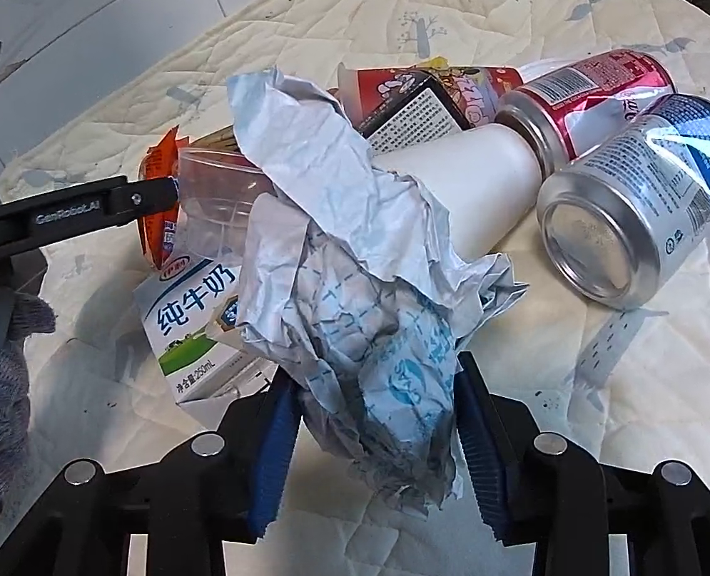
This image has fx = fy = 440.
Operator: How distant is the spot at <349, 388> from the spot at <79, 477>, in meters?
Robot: 0.065 meters
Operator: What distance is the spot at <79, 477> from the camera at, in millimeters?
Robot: 66 millimeters
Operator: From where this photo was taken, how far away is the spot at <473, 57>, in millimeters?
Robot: 390 millimeters
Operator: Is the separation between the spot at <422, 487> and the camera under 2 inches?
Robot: no
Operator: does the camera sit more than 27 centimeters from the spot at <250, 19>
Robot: yes
